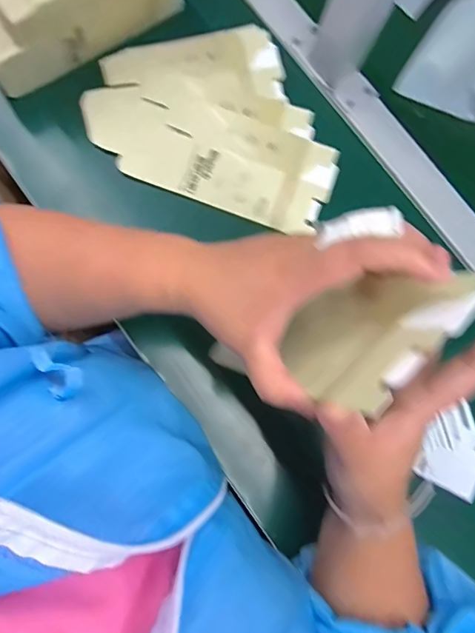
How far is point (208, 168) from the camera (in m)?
0.403
